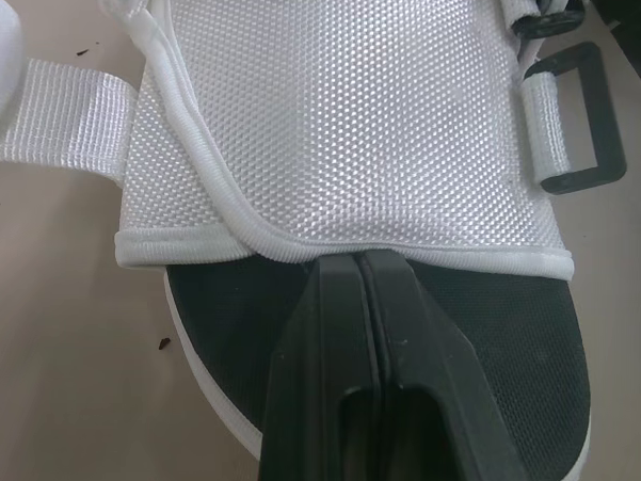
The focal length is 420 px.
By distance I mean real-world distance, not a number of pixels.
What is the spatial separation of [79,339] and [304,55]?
0.295 feet

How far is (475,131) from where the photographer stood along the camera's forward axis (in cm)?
10.7

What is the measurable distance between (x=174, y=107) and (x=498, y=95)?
0.277ft

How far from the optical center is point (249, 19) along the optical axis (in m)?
0.11

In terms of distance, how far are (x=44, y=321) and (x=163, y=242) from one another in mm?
40

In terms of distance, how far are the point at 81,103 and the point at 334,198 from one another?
0.07 m

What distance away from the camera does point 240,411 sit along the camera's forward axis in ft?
0.29

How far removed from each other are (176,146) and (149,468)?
0.243 ft

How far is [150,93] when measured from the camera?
10.9 centimetres

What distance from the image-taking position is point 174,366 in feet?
0.32

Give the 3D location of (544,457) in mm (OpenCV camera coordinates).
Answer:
(48, 47, 90)

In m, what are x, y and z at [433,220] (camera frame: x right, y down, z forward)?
(0.026, -0.005, 0.096)

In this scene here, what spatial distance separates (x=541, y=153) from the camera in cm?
10.5

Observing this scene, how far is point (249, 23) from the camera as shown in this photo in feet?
0.36

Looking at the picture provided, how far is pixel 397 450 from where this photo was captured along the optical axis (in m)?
0.06

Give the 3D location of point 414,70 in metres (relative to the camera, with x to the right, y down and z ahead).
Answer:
(0.024, -0.044, 0.108)

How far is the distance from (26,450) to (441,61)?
13.7 centimetres

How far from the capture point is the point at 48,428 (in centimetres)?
9.5
